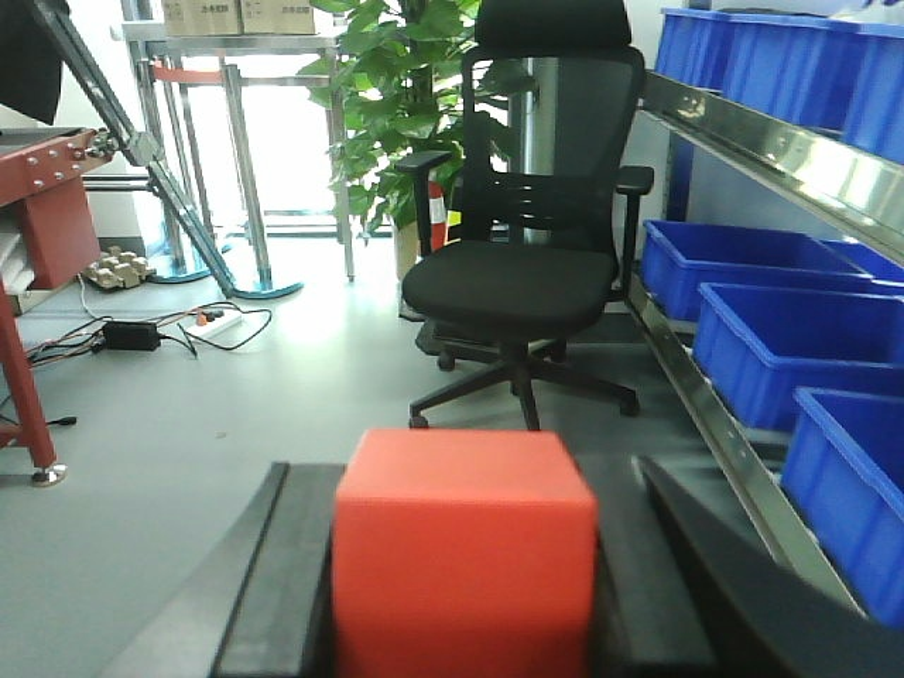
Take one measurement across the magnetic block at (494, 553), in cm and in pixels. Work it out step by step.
True span ~ 2.9 cm
Edges: (332, 553), (595, 553)
Span in pixels = 595 - 332 = 263 px
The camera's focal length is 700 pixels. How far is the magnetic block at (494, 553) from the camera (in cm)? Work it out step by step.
Distance from the camera = focal length * true span / span in pixels = 700 * 2.9 / 263 = 7.7 cm
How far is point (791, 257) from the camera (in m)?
1.834
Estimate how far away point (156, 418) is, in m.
1.935
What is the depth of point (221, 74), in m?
2.411
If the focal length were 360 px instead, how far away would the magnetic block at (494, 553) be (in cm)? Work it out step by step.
Distance from the camera = focal length * true span / span in pixels = 360 * 2.9 / 263 = 4.0 cm
